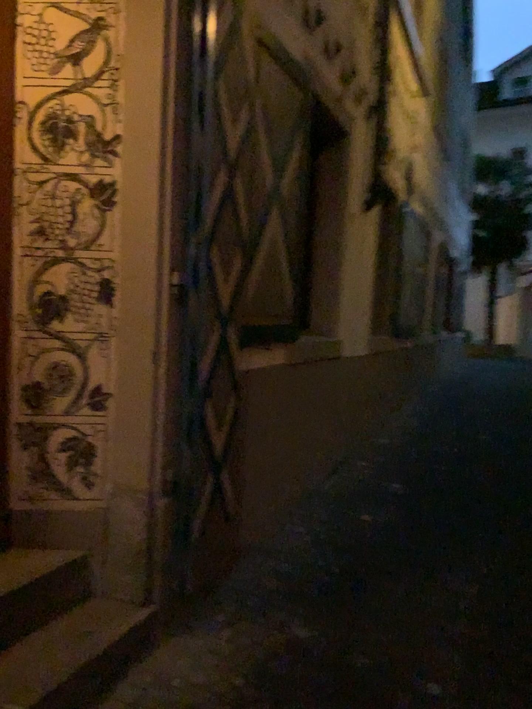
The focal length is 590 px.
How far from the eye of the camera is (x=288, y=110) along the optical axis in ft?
10.1

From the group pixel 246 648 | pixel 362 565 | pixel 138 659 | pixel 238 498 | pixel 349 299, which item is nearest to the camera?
pixel 138 659

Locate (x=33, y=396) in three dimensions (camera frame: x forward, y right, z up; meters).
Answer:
(2.24, -0.88, -0.19)

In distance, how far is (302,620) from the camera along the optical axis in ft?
8.07

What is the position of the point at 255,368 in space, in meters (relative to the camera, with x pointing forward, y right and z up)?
(2.94, -0.05, -0.11)

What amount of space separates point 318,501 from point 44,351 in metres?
2.23

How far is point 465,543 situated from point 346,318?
1.94 metres

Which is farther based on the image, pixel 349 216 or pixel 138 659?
pixel 349 216

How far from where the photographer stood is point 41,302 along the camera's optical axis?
2221 mm

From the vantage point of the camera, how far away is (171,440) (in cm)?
226

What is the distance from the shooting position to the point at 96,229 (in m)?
2.20

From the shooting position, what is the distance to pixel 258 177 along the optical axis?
2.71 m

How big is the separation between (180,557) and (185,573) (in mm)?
76

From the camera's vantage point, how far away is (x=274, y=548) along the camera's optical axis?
3.11 metres

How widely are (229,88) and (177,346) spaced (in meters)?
1.01

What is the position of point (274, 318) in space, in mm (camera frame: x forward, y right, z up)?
(3166, 51, 152)

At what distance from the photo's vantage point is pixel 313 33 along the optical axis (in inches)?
138

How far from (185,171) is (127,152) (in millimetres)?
223

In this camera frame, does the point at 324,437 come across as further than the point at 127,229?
Yes

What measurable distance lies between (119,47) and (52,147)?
44 centimetres

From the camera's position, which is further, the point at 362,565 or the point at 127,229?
the point at 362,565

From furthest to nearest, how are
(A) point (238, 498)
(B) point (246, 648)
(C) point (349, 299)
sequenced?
(C) point (349, 299)
(A) point (238, 498)
(B) point (246, 648)

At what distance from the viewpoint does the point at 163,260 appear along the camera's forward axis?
7.14 ft
